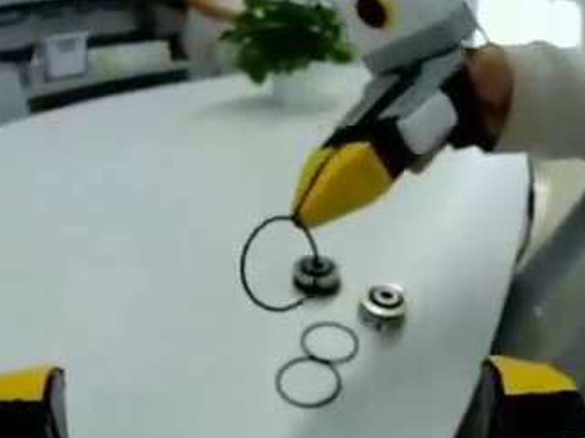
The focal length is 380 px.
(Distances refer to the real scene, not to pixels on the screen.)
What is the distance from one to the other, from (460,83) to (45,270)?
38.8 cm

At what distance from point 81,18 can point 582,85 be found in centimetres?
291.5

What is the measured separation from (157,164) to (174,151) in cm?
6.6

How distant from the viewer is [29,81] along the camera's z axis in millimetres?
1724

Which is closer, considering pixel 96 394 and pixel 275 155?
pixel 96 394

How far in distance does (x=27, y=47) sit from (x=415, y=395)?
9.295 ft

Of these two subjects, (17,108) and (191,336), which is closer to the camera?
(191,336)

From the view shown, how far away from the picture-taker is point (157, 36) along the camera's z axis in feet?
8.847

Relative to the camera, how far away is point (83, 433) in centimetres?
18.6

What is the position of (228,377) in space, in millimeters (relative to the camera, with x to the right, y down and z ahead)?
(-42, 110, 245)

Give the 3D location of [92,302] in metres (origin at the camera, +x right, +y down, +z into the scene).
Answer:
(-0.172, 0.075, 0.294)

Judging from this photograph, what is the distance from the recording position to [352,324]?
0.299 m

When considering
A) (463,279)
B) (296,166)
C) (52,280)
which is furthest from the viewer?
(296,166)

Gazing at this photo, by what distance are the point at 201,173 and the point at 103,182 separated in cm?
15.2

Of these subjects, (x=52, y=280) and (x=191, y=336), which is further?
(x=52, y=280)

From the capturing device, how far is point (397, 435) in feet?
0.681

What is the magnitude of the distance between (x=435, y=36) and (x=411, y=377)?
226 millimetres

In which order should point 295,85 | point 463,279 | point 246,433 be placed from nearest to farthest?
1. point 246,433
2. point 463,279
3. point 295,85

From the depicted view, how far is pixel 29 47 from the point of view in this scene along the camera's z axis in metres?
1.950

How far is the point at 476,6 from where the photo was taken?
13.679ft

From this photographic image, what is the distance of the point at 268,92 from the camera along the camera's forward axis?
1165 mm

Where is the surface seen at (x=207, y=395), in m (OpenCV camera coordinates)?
(-0.054, 0.118, 0.229)

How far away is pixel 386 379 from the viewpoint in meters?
0.249
